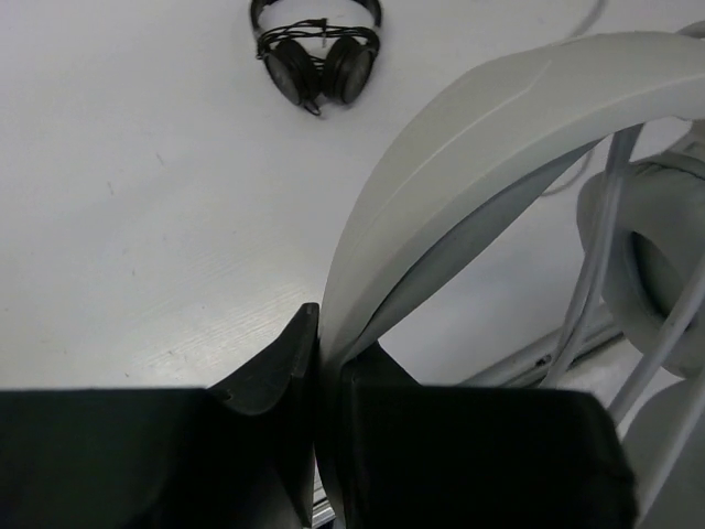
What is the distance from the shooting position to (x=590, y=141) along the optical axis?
0.253 ft

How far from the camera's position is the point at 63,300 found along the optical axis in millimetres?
471

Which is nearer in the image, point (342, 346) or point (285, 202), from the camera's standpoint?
point (342, 346)

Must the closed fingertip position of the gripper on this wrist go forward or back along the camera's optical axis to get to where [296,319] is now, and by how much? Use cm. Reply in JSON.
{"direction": "back", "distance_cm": 2.5}

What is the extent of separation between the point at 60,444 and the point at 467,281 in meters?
0.483

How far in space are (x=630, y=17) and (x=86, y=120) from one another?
67.9 centimetres

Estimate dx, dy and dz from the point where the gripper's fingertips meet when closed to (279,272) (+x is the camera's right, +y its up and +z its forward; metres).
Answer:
(-0.076, 0.012, 0.334)

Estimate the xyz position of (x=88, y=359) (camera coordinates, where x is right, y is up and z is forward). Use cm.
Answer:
(-28.5, -9.9, 46.4)

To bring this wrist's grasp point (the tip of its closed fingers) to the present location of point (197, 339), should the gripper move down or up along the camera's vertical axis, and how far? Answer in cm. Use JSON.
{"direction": "down", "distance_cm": 6.1}

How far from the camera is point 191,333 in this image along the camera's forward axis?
1.548 feet

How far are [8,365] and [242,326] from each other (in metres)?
0.253

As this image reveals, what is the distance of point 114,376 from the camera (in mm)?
463

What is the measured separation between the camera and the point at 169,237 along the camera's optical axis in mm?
484

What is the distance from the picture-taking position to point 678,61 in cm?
7.6

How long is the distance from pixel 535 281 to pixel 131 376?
46.0 centimetres

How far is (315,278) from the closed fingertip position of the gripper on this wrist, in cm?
33.7

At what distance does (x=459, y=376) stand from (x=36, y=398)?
47.8cm

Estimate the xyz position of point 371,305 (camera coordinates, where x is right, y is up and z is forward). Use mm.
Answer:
(4, -8, 91)

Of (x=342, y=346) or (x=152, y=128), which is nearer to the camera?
(x=342, y=346)

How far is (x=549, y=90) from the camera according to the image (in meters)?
0.083

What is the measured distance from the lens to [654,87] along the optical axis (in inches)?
2.87

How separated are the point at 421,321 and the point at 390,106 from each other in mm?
255

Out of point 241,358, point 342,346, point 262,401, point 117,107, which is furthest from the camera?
point 117,107

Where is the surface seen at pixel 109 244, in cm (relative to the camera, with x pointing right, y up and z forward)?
(-27.2, 2.7, 48.1)

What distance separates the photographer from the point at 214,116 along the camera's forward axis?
50.5cm

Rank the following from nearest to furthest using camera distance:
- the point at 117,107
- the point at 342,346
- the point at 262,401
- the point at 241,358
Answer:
the point at 262,401
the point at 342,346
the point at 241,358
the point at 117,107
